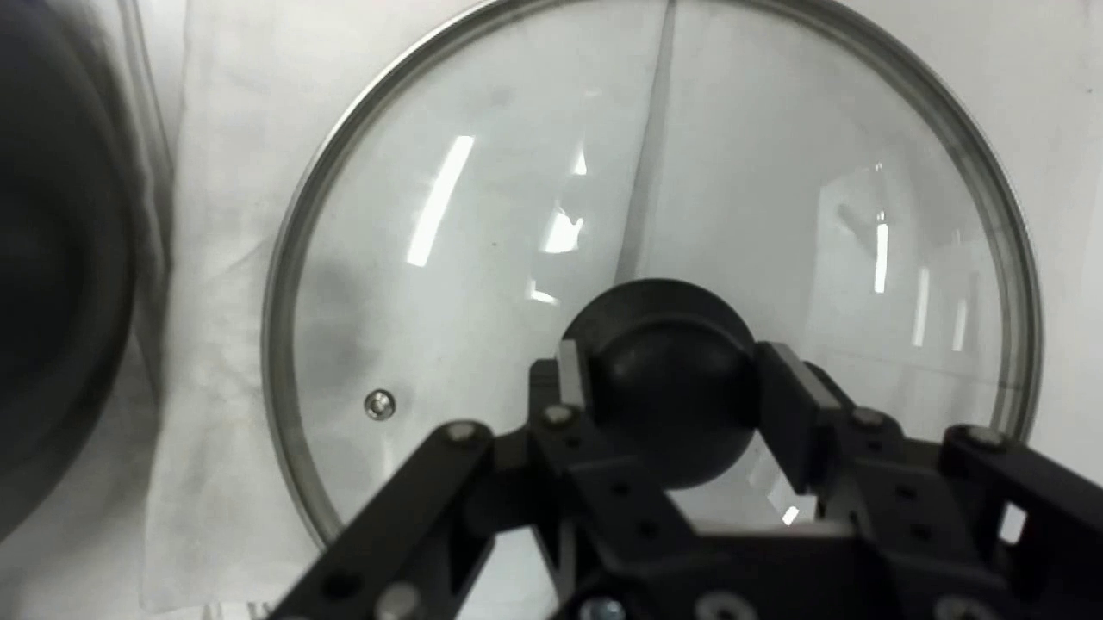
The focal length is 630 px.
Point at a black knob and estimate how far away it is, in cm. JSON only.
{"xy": [668, 371], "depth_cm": 15.5}
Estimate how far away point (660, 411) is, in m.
0.16
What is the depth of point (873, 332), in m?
0.21
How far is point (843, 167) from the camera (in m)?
0.21
